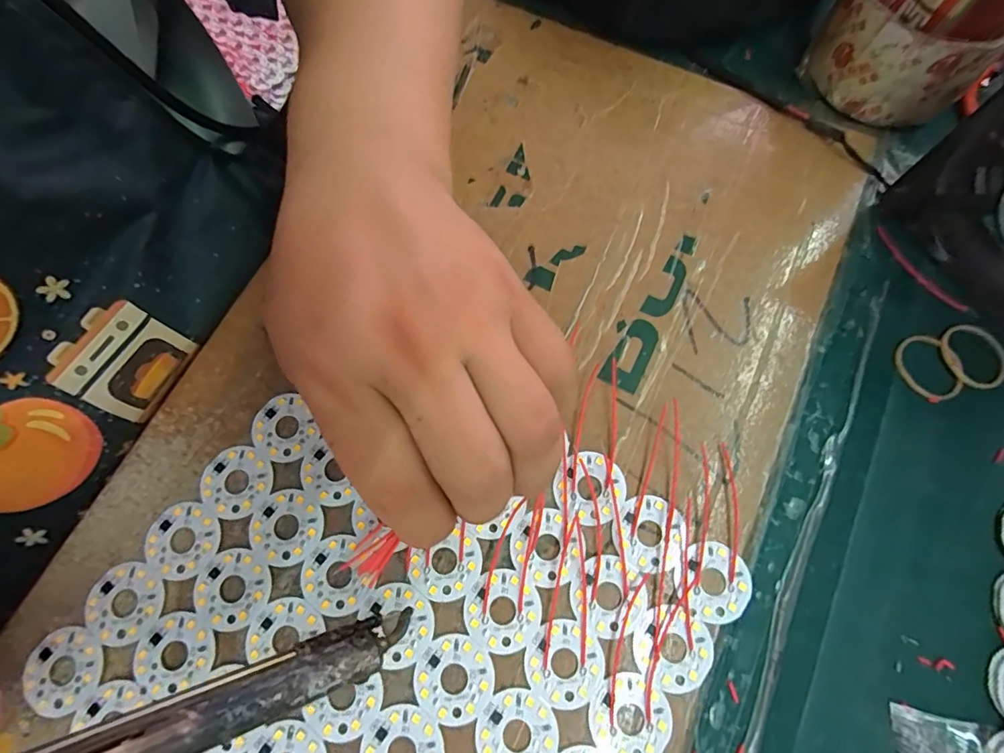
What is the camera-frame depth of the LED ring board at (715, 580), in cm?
20.4
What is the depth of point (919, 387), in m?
0.23
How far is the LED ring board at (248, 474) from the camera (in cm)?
21.5
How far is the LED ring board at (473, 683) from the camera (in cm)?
19.2
